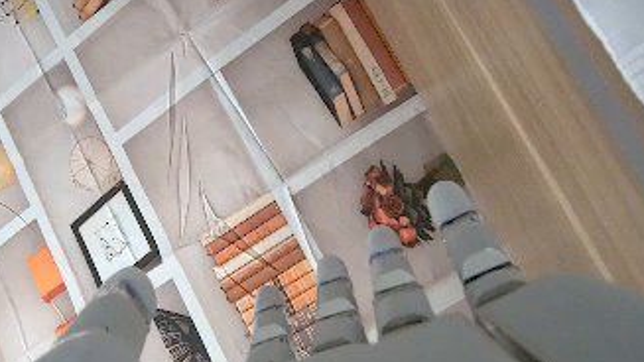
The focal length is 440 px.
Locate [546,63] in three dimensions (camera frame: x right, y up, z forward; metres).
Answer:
(0.125, 0.060, 0.297)

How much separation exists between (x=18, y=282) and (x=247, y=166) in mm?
348

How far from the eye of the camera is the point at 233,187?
1.702ft

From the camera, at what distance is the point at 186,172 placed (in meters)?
0.52

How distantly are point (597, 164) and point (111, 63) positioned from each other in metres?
0.53

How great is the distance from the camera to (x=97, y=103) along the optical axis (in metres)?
0.55

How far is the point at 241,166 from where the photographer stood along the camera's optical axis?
1.715 feet

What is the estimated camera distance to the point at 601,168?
297mm

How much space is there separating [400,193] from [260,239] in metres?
0.16

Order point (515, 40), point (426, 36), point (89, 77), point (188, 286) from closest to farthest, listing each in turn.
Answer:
point (515, 40), point (426, 36), point (188, 286), point (89, 77)

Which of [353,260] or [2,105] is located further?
[2,105]

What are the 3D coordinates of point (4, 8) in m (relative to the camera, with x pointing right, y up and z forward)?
(-0.460, 0.232, 0.586)

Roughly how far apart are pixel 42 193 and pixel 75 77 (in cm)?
15.2

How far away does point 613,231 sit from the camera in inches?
12.41

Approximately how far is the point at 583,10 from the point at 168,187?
42.4 cm

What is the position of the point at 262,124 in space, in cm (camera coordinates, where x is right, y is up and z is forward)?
(-7.4, 6.0, 52.9)

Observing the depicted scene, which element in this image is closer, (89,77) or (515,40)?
(515,40)

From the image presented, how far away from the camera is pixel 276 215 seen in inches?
20.18

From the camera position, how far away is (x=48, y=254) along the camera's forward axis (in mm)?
520

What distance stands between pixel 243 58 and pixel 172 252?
235 millimetres

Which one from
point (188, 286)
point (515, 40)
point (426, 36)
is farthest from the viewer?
point (188, 286)

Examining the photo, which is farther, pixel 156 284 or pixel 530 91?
pixel 156 284

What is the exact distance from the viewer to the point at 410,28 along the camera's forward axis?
46.3 centimetres
